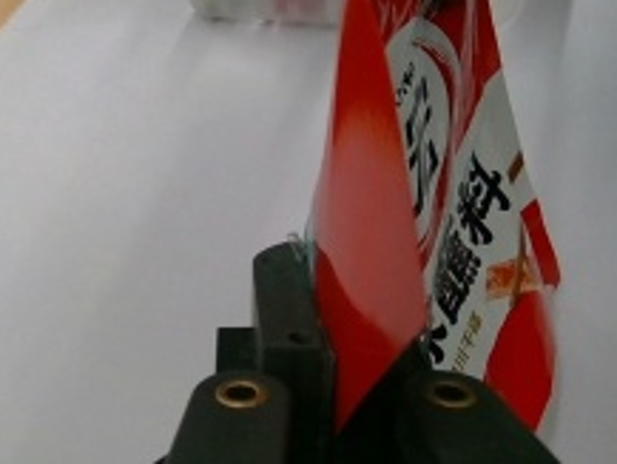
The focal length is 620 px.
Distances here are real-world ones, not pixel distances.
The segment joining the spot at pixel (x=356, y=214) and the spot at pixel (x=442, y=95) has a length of 90 mm.
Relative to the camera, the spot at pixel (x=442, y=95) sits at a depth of 166 mm.
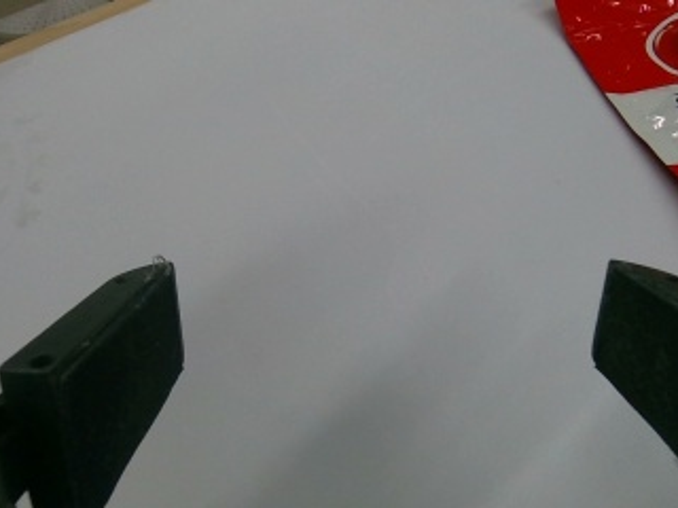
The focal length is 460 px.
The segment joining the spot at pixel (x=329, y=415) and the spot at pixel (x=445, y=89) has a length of 181 mm.
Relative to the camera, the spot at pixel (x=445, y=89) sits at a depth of 246 mm.
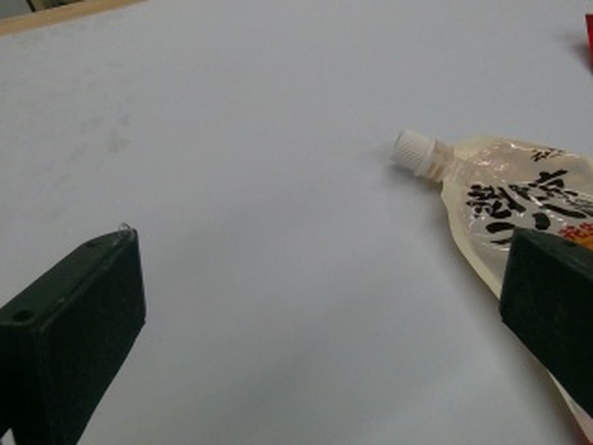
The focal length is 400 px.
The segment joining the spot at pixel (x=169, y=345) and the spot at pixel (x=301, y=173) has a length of 108 mm.
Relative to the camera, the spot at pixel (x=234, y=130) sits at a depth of 237 mm.
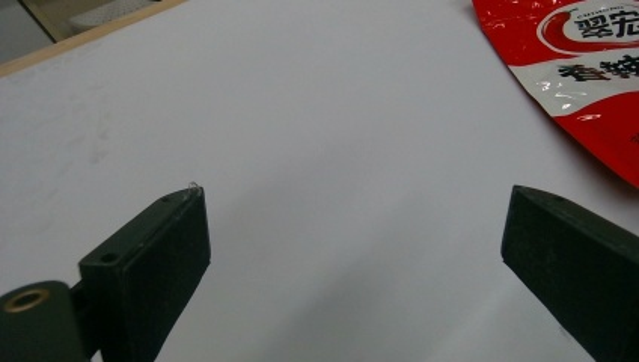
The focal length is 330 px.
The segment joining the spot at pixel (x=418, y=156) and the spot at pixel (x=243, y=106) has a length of 130 mm.
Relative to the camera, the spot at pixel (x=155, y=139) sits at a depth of 229 mm.
